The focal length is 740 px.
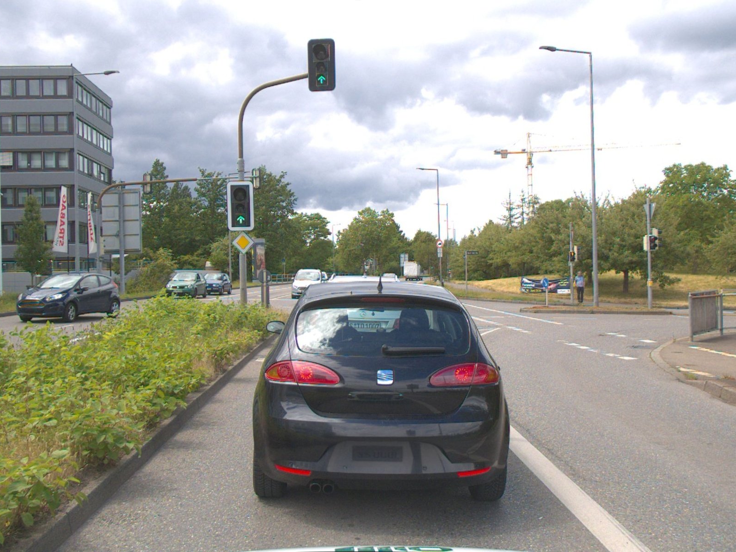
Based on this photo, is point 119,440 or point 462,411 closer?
point 462,411

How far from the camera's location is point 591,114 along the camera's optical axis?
102 feet

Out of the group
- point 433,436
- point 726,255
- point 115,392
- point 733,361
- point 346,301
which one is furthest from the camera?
point 726,255

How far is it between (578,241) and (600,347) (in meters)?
30.7

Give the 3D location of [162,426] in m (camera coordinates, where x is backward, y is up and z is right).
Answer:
(-6.54, -1.27, -1.82)

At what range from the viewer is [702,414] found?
8439mm

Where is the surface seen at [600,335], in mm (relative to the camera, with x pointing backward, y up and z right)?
(-18943, -1440, 5884)

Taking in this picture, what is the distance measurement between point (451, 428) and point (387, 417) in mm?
397

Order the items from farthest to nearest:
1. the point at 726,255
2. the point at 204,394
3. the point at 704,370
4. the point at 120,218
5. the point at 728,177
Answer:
the point at 728,177 > the point at 726,255 > the point at 120,218 > the point at 704,370 > the point at 204,394

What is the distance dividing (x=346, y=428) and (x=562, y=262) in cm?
4626

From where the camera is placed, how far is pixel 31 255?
4525 centimetres

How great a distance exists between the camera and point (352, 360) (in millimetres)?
4655

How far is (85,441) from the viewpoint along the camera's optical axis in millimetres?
5196

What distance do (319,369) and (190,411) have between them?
3.47m

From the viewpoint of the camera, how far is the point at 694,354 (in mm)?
14201

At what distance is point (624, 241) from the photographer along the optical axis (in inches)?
1762

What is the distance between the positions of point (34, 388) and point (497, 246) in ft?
247

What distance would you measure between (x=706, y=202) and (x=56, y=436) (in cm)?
6463

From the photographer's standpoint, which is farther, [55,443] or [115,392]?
[115,392]

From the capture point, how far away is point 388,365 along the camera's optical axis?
4.57m

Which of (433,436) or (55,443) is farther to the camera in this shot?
(55,443)

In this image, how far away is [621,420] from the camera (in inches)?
318

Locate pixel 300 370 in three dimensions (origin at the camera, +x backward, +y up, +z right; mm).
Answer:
(-4644, -562, -422)
